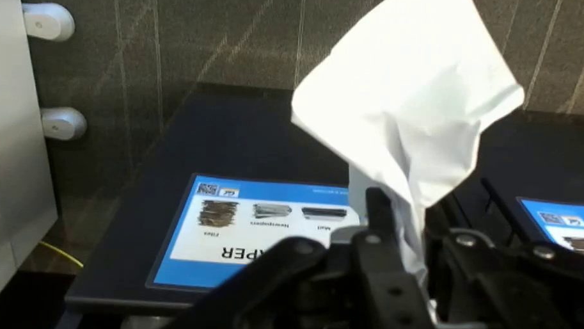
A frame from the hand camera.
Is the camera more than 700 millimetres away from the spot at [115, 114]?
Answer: yes
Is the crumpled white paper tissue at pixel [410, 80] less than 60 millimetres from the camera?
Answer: no
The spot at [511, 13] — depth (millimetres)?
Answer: 934 millimetres
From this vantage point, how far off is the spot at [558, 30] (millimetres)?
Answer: 946 millimetres
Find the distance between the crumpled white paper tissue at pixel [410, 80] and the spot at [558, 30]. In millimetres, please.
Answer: 984 millimetres
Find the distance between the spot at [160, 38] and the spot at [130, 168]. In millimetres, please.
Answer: 344 millimetres
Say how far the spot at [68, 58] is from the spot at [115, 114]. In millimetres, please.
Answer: 152 millimetres
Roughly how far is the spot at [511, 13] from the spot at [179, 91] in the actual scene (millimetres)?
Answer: 725 millimetres
